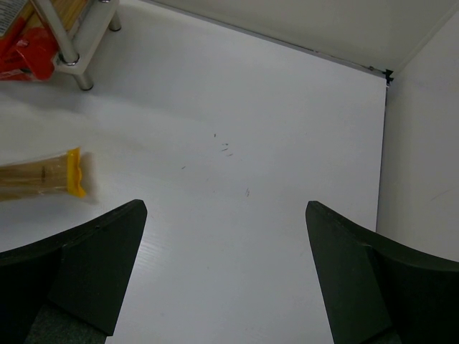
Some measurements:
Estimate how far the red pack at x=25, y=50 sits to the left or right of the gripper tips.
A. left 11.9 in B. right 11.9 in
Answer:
A
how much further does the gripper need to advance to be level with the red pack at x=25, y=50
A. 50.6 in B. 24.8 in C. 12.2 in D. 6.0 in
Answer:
C
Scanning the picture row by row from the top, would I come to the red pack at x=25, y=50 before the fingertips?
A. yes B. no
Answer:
A
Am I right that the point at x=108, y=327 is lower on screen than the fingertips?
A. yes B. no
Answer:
A
